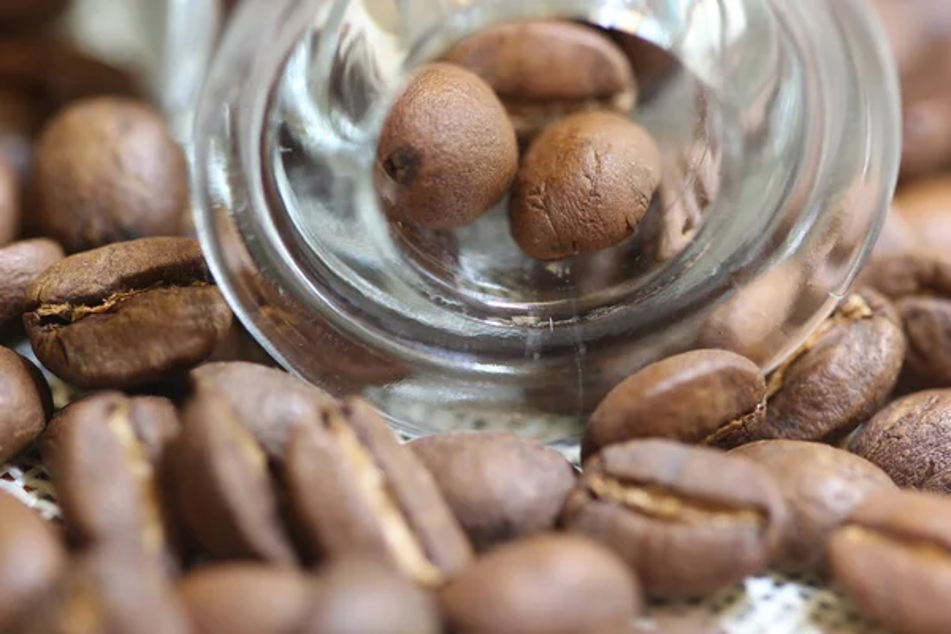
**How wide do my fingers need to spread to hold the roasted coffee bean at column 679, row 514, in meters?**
0.008 m

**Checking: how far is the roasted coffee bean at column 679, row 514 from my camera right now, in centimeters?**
8.6 cm

